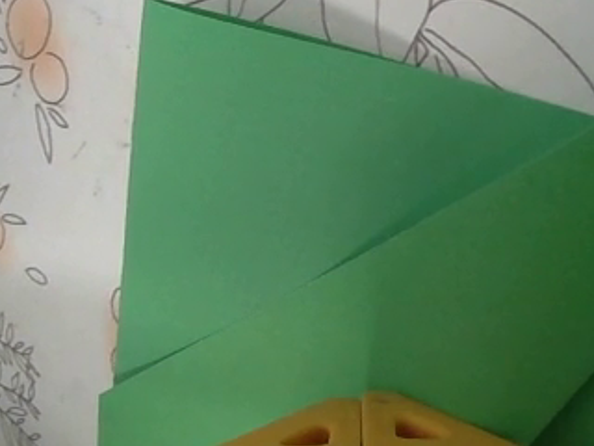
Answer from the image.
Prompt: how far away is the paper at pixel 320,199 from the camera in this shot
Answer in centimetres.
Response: Looks like 9.2 cm.

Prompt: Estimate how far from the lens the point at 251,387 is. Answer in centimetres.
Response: The depth is 10.6 cm.

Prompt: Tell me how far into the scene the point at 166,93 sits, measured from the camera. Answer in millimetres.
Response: The point at 166,93 sits about 104 mm away.

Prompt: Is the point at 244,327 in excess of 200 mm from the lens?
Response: no

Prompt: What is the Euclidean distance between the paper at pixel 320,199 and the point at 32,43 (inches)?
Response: Around 2.6 in.

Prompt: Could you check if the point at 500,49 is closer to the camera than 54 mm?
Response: no

